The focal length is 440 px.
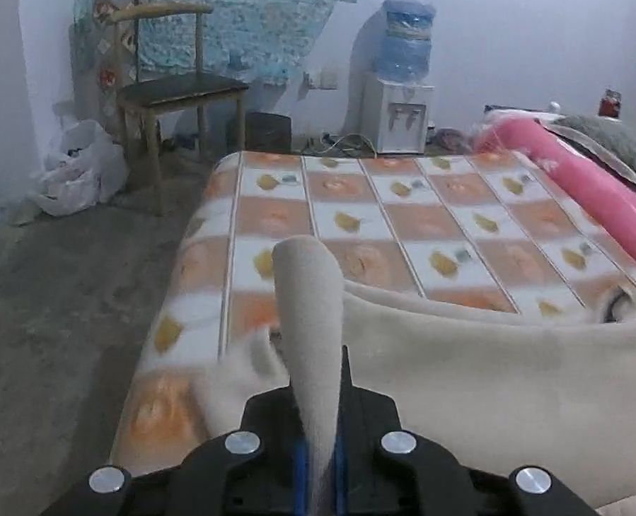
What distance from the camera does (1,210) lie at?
4.430ft

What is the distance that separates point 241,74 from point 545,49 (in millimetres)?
1656

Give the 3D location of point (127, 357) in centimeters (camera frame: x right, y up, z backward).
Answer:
(-45.1, -23.6, -94.4)

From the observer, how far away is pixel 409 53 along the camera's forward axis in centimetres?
179.0

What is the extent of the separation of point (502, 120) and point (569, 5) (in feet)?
5.93

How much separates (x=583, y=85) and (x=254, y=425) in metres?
2.83

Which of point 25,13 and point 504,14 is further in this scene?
point 504,14

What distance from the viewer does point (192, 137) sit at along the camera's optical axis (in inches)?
75.11

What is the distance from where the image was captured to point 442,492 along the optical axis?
0.06 m

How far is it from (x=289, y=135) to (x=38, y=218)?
106.8 centimetres

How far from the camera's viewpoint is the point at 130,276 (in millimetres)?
1179

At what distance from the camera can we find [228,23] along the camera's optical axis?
1736 millimetres

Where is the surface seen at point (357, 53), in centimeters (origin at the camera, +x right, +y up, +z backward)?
(19.0, 98.5, -192.8)

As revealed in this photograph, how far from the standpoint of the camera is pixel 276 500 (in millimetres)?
67

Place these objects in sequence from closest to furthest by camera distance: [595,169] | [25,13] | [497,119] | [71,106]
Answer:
[595,169] → [497,119] → [25,13] → [71,106]

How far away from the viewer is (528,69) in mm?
2048

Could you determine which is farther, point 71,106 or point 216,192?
point 71,106

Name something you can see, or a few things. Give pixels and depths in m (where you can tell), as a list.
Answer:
- large beige zip-up sweatshirt (564, 369)
- water dispenser (405, 92)
- wooden chair (175, 86): 1.378 m
